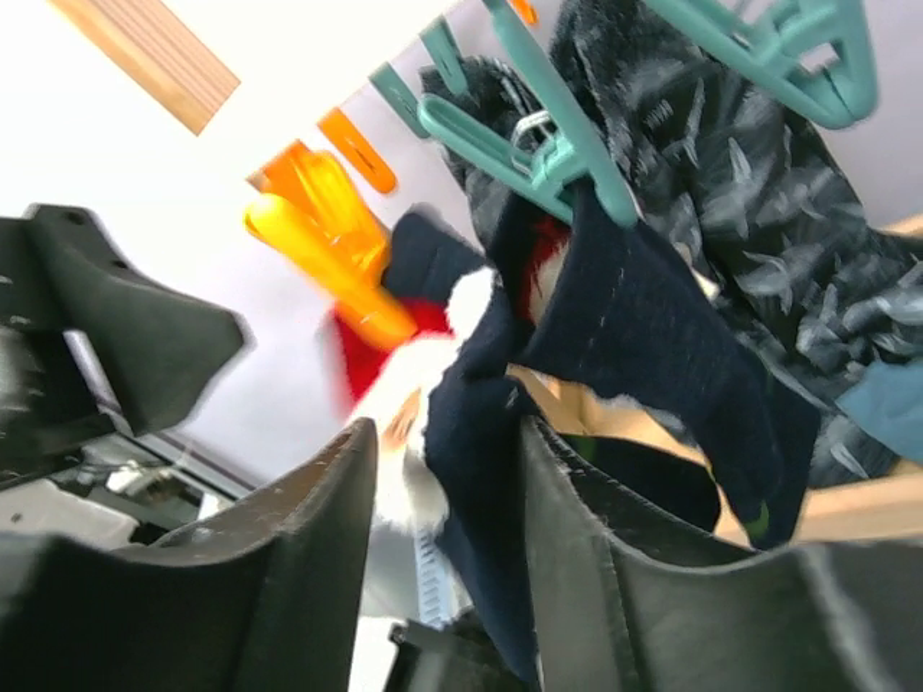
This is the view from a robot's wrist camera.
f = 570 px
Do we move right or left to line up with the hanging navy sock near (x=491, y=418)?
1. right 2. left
1.
